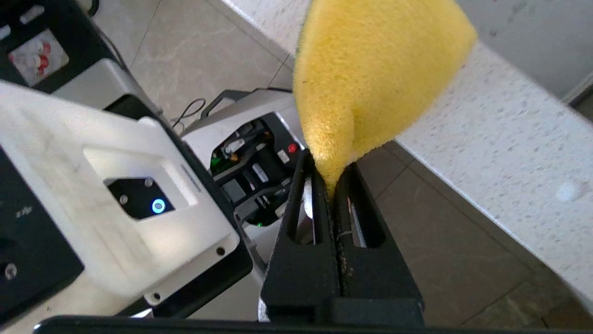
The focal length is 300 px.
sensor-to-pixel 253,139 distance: 126.9 cm.
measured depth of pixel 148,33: 171.7 cm.
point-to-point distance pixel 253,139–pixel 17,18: 87.8 cm.
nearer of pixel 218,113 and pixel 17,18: Pixel 17,18.
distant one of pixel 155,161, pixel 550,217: Pixel 155,161.
